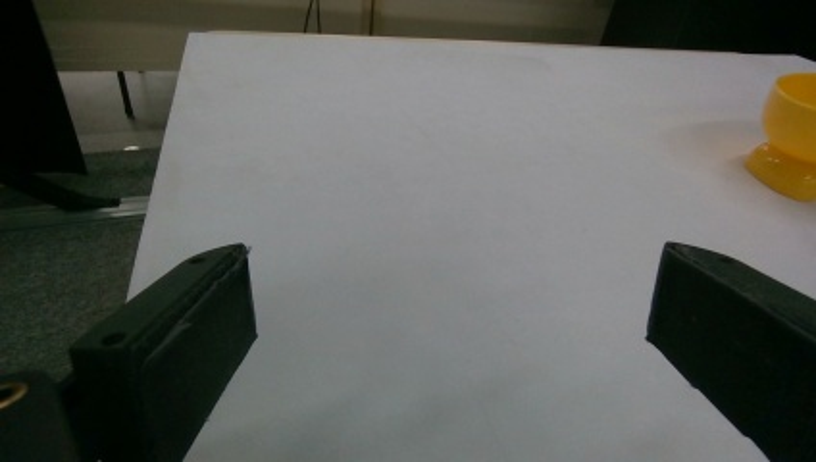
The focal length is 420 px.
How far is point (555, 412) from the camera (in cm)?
14.1
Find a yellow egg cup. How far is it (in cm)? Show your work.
Position in the image: (780, 162)
Edges: (780, 77), (780, 193)
Size in the image = 193 - 77 = 116 px
Real size ≈ 7.6 cm
Distance = focal length · real size / size in the image = 420 · 7.6 / 116 = 27.5 cm
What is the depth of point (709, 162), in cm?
29.8
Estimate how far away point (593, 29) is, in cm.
108.0
